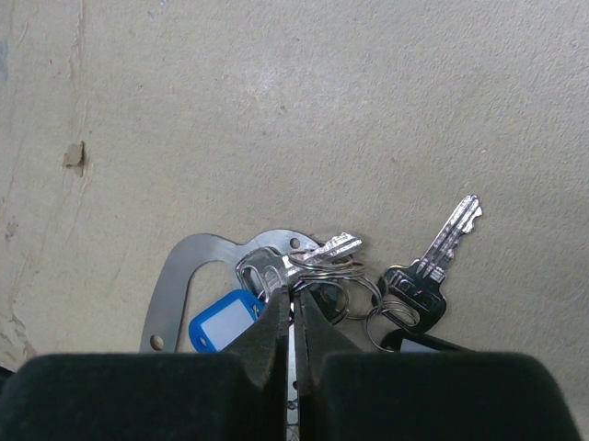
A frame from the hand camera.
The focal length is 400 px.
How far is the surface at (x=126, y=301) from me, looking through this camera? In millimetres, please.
Roughly 194 millimetres

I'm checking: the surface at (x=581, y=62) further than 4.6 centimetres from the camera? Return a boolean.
True

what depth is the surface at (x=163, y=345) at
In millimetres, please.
Roughly 190 millimetres

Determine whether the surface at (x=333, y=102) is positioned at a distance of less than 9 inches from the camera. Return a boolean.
True

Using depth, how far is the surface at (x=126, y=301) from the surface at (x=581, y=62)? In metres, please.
Roughly 0.202 metres

